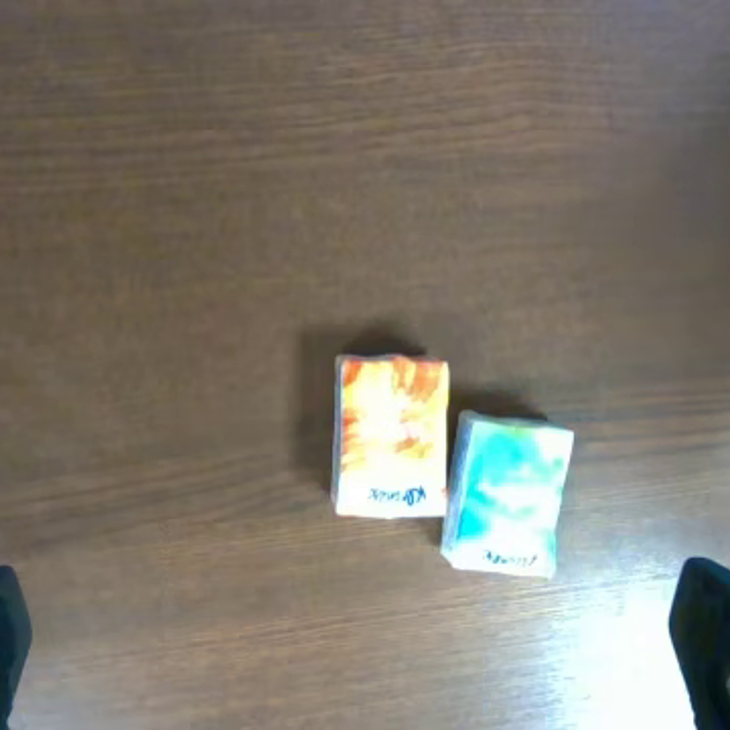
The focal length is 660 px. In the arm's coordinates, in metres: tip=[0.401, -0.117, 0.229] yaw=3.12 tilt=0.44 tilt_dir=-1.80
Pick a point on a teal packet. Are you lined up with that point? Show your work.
Teal packet: at (512, 453)
Going straight down, the gripper lands at: (306, 422)
Offset right in the image ≈ 0.096 m
Offset up in the image ≈ -0.011 m
Image right, in the arm's axes = (cos(yaw), sin(yaw)) = (cos(3.12), sin(3.12)) = (-1.000, 0.022)
Image up, in the arm's axes = (-sin(yaw), cos(yaw)) = (-0.022, -1.000)
Move = offset right × image right + offset up × image up = 0.096 × (-1.000, 0.022) + (-0.011) × (-0.022, -1.000) = (-0.096, 0.013) m
Goal = tip + move = (0.401, -0.117) + (-0.096, 0.013) = (0.305, -0.104) m
Length of the move = √((-0.096)² + 0.013²) = 0.097 m
Lined up (within 0.02 m)? 0.097 ≥ 0.02, so no
